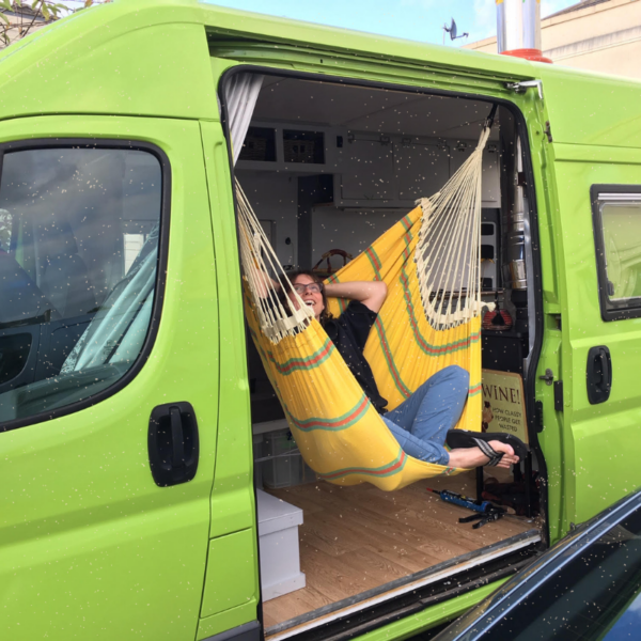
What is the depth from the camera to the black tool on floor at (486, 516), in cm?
296.5
